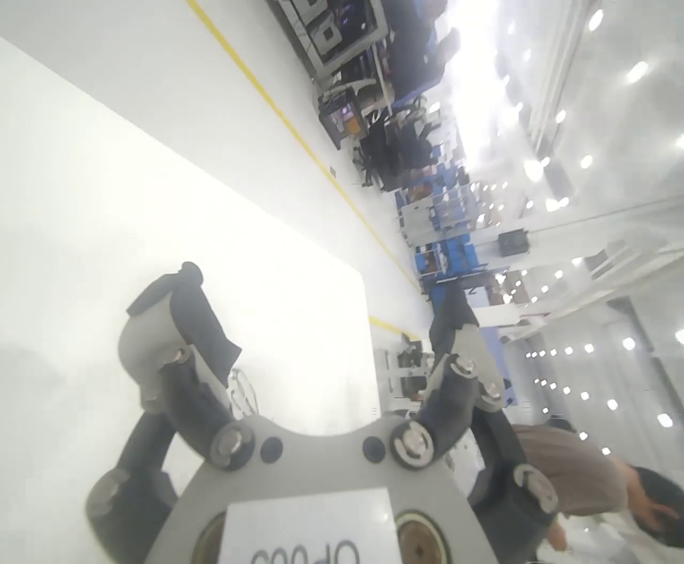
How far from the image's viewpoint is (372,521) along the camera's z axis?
4.8 cm

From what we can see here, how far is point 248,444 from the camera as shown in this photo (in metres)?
0.058

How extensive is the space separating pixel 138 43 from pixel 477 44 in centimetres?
525.3

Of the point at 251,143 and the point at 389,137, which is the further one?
the point at 389,137

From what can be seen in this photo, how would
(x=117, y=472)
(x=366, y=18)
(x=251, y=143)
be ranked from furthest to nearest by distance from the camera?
(x=366, y=18) > (x=251, y=143) > (x=117, y=472)

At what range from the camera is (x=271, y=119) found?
1.856 meters

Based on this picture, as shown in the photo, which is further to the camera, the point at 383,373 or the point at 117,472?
the point at 383,373

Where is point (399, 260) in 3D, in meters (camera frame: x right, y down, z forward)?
(1.437, -0.398, 4.807)

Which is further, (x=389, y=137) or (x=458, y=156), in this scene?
(x=458, y=156)

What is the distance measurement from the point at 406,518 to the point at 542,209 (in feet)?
23.238

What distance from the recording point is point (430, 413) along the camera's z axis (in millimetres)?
70

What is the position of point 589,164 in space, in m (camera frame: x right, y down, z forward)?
(4.842, -2.155, 4.430)

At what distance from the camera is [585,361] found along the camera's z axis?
5.097m

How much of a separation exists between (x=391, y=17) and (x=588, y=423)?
24.689 ft

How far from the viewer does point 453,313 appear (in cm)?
10.5

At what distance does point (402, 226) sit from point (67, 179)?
5.943 meters

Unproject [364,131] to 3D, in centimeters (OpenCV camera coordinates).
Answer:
(44.2, -184.2, 294.5)

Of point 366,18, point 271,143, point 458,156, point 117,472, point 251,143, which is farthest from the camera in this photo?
point 458,156

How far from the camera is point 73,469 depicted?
0.653ft

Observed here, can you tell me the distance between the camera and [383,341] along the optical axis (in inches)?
116.72

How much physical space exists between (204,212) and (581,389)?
25.023ft

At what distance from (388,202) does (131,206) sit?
521.0cm

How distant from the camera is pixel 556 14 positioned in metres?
3.610
